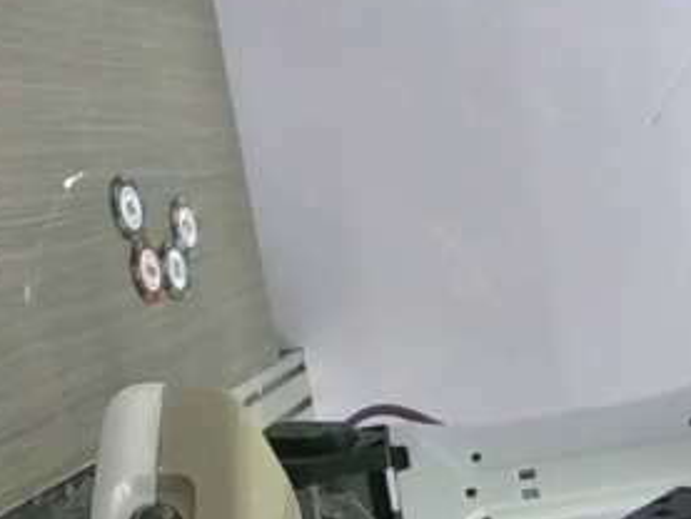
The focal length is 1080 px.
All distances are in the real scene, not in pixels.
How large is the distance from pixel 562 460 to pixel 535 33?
1.307 ft

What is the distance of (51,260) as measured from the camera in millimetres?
556

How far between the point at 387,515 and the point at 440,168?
1.246ft

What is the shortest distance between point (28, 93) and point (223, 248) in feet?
0.839

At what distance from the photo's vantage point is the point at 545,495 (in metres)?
0.549

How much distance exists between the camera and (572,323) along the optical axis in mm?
853

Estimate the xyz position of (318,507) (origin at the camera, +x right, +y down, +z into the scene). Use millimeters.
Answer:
(-4, 31, 134)

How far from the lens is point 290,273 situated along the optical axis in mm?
900

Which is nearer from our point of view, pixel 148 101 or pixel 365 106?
pixel 148 101

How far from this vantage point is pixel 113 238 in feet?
2.074

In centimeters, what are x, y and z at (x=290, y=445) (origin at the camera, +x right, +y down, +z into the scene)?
(-3.0, 9.8, 56.5)

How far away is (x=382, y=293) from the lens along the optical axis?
88.5 centimetres

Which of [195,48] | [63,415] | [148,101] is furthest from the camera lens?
[195,48]

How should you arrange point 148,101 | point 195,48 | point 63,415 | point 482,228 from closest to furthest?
1. point 63,415
2. point 148,101
3. point 195,48
4. point 482,228

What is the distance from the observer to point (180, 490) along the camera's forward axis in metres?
0.100

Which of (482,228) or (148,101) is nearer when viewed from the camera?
(148,101)

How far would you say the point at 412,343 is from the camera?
883 millimetres

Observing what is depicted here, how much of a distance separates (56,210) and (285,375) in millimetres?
336

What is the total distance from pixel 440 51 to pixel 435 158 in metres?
0.081

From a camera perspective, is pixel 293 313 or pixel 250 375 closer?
pixel 250 375

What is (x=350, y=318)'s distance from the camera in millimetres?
892

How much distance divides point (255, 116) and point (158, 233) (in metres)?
0.233

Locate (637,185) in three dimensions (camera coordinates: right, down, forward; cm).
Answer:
(21.5, -5.3, 83.4)
